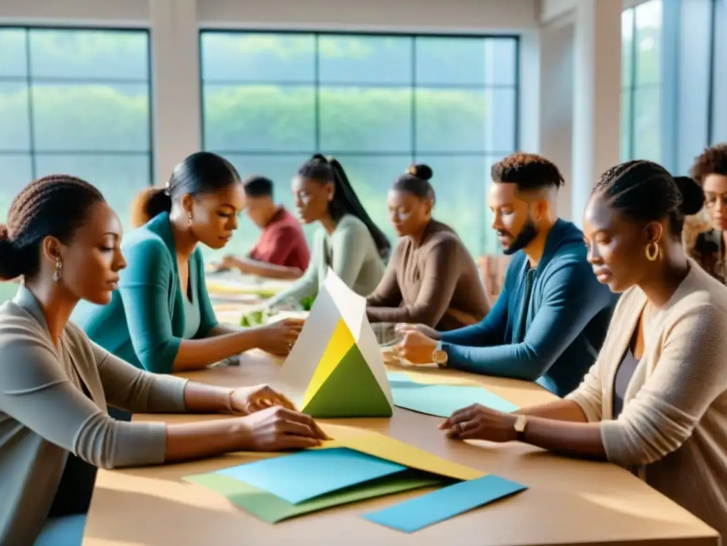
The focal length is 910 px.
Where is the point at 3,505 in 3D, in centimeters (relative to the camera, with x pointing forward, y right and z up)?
(155, -61, -39)

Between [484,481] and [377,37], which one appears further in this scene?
[377,37]

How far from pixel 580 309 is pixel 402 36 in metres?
5.28

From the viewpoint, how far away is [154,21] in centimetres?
643

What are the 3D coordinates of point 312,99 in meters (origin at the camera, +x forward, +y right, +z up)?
(7.65, -0.43, 1.45)

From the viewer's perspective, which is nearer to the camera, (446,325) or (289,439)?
(289,439)

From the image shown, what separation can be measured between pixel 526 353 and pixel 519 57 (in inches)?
220

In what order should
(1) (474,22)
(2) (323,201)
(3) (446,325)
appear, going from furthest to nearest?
1. (1) (474,22)
2. (2) (323,201)
3. (3) (446,325)

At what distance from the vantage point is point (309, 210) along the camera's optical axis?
13.5 feet

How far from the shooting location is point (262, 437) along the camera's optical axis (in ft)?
5.20

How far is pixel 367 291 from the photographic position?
4.03 metres

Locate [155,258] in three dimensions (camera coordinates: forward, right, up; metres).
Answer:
(2.31, -0.53, 0.04)

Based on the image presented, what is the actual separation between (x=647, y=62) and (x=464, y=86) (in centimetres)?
155

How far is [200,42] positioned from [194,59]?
198mm

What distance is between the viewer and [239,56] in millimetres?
7807

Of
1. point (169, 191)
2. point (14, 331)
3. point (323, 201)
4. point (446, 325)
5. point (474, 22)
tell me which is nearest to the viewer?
point (14, 331)

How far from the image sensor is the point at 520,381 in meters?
2.24

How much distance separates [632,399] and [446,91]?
709 centimetres

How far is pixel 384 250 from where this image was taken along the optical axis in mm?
4125

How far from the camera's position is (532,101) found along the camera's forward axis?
723cm

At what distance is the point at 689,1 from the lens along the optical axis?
23.9ft

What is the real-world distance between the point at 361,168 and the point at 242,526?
752 cm

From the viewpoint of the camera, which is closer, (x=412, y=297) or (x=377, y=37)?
(x=412, y=297)
